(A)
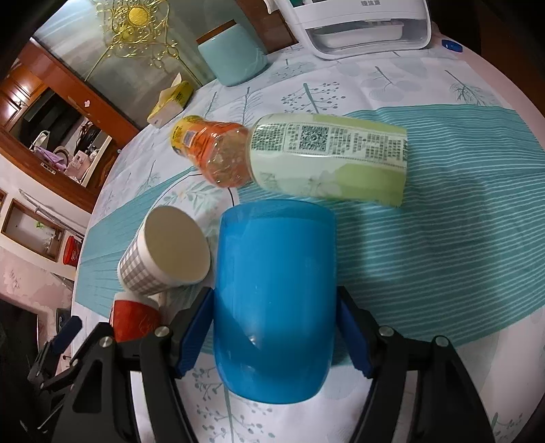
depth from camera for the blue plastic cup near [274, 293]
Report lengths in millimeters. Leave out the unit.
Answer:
92
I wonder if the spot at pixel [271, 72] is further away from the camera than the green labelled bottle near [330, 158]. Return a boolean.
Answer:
True
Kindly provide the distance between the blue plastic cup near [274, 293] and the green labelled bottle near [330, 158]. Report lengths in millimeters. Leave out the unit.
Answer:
80
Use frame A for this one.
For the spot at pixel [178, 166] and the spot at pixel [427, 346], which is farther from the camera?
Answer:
spot at pixel [178, 166]
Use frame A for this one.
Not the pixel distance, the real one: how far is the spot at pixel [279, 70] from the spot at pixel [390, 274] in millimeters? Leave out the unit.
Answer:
383
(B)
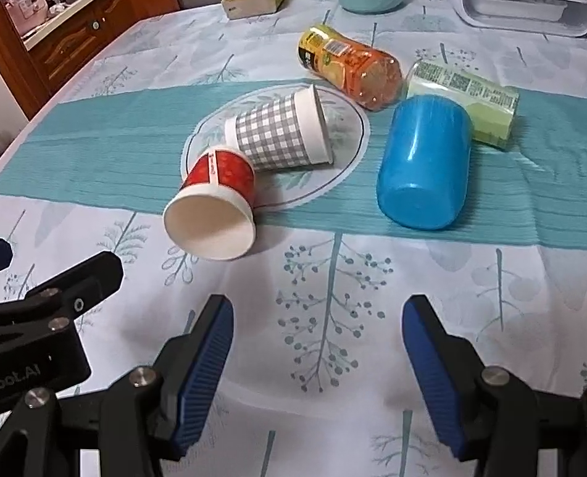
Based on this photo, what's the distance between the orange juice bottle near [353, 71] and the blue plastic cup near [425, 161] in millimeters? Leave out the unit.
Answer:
150
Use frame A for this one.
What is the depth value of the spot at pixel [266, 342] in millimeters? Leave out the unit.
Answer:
88
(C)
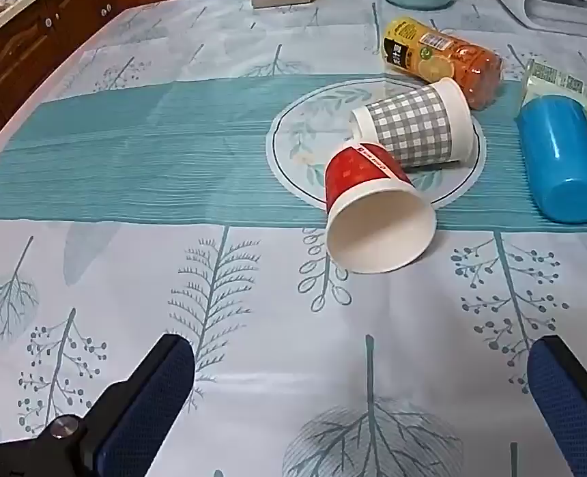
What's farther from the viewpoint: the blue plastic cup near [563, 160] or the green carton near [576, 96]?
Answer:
green carton
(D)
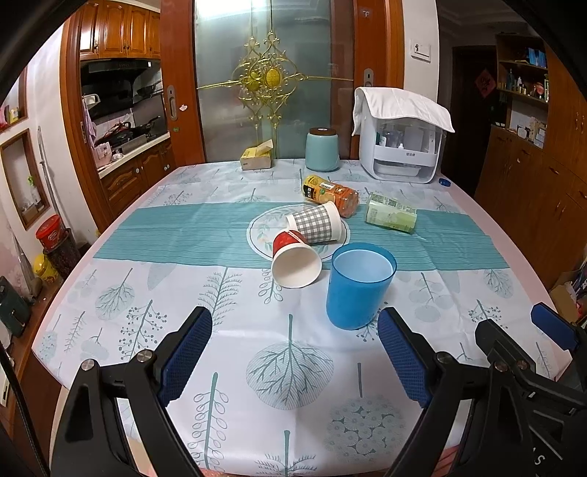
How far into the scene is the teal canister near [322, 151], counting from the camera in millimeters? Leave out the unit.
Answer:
662
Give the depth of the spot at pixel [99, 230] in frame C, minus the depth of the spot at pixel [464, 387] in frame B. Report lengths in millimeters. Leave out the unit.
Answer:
272
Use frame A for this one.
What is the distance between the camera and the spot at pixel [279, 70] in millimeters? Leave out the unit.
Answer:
300
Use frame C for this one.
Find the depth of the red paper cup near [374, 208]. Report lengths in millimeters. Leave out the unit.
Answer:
253
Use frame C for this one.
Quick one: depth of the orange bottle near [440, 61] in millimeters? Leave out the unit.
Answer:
372
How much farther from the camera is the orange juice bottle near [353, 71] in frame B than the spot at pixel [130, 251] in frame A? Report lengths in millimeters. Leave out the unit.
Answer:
200
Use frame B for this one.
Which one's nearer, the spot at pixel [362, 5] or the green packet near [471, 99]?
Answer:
green packet near [471, 99]
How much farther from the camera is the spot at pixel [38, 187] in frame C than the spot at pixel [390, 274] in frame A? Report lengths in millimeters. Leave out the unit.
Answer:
281
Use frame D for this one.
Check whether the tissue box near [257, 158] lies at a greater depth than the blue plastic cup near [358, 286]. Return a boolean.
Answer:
True
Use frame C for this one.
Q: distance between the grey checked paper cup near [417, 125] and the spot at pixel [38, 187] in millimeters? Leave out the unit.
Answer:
392
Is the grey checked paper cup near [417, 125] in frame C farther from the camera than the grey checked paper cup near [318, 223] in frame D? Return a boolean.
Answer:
False
